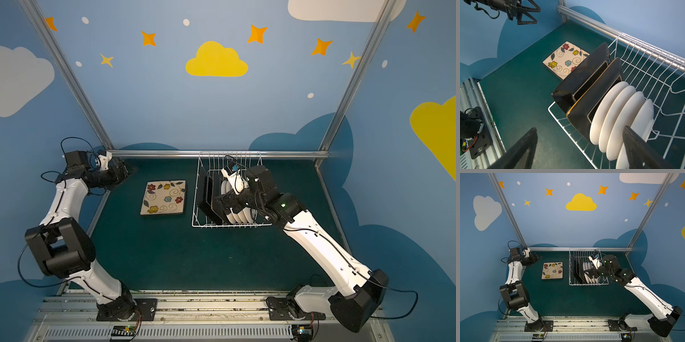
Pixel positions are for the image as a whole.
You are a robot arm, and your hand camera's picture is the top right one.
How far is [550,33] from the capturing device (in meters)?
0.68

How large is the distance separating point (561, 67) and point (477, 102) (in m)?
0.45

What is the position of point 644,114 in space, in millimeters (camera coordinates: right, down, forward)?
(164, 62, 208)

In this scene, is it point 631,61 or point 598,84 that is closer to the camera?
point 598,84

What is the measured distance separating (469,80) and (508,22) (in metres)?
0.39

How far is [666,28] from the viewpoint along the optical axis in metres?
0.34

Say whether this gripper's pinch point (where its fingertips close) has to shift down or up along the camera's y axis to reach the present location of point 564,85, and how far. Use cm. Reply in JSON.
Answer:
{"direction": "up", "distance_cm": 4.2}

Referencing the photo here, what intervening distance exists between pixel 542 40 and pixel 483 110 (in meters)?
0.49

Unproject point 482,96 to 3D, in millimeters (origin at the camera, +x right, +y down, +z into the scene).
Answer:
(-472, 57, 533)

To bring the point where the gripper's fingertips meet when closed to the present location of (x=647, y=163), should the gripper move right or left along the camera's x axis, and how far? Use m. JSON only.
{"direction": "right", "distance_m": 0.045}

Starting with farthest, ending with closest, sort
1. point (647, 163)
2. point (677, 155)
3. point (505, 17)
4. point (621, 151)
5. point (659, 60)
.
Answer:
point (505, 17)
point (659, 60)
point (677, 155)
point (621, 151)
point (647, 163)

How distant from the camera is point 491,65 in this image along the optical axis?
2.040 ft

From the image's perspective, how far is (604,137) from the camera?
222 mm

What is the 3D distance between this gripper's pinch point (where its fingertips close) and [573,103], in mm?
148

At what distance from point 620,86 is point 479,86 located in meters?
0.71

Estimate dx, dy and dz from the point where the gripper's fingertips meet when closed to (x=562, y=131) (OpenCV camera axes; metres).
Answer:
(-0.043, 0.127, 0.288)

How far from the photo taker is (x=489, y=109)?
477 millimetres

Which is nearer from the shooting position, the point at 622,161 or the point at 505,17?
the point at 622,161

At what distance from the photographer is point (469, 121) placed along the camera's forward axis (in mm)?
382

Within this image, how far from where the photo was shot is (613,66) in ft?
0.77

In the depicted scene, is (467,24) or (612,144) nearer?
(612,144)

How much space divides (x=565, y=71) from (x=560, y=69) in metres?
0.03

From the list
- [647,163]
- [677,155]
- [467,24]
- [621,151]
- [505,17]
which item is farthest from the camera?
[505,17]

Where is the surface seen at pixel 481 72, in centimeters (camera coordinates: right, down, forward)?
(-56.1, -7.0, 61.2)

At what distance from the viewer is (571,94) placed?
0.24 m

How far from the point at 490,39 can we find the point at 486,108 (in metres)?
0.35

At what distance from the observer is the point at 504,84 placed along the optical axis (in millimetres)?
533
